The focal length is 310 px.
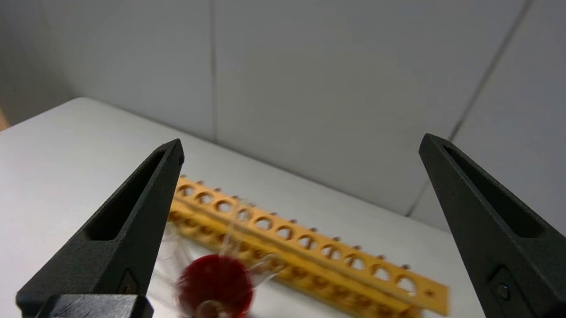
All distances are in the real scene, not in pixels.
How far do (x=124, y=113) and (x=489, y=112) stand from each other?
0.70m

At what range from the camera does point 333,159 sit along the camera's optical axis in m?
0.55

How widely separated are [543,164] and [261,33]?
1.409 ft

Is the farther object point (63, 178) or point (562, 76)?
point (63, 178)

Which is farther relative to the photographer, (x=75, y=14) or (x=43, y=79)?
(x=43, y=79)

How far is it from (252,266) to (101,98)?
1.851 ft

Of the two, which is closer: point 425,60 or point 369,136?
point 425,60

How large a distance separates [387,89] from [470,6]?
5.25 inches

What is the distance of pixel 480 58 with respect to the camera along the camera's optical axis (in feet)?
1.22

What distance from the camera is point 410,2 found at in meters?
0.37

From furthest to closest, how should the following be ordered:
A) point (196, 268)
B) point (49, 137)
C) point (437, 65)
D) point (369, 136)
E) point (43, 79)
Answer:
1. point (43, 79)
2. point (49, 137)
3. point (369, 136)
4. point (437, 65)
5. point (196, 268)

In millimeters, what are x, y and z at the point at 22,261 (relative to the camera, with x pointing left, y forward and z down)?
(342, 396, 135)

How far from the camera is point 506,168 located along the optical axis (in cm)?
43.2

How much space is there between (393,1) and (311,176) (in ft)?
1.05

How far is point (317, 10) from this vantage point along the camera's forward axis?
1.370 ft

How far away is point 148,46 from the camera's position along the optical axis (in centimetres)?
57.2

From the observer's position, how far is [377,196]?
550 millimetres

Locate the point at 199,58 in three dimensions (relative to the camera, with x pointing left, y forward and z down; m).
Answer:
(0.148, 0.541, -0.178)

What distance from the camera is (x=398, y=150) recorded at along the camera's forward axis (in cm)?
48.4

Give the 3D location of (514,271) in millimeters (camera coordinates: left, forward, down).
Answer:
(-56, 76, 28)

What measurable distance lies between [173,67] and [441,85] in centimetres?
45.4

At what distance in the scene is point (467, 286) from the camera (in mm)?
452

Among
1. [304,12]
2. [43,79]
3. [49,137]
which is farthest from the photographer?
[43,79]
